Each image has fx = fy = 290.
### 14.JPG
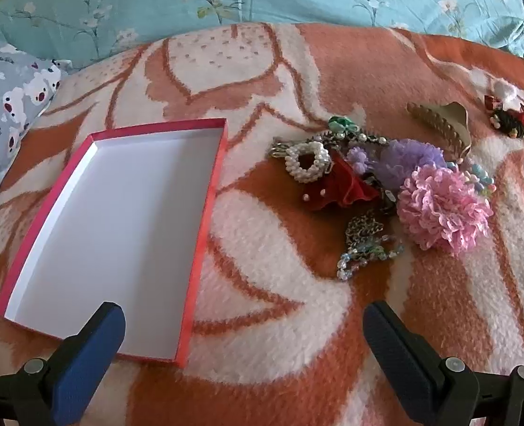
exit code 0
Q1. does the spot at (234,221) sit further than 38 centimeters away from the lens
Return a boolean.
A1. false

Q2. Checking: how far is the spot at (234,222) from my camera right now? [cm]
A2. 28.7

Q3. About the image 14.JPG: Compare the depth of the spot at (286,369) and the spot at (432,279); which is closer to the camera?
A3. spot at (286,369)

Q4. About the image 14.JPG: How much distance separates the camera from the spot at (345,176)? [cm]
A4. 27.6

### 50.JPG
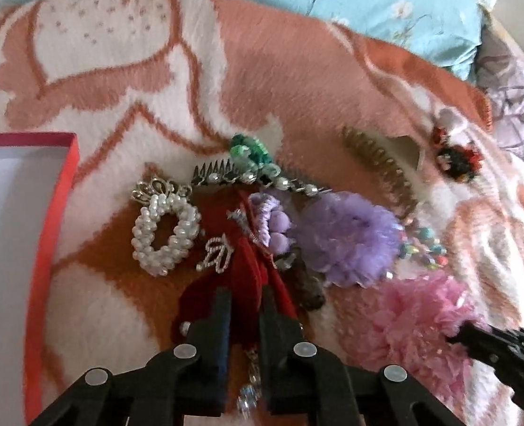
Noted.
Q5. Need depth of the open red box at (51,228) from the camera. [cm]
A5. 15.0

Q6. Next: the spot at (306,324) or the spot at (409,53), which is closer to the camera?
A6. spot at (306,324)

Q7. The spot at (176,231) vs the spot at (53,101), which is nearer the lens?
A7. spot at (176,231)

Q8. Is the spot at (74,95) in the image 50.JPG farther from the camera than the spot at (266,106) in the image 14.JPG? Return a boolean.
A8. false

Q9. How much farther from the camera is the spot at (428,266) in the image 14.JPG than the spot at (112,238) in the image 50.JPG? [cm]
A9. 4.4

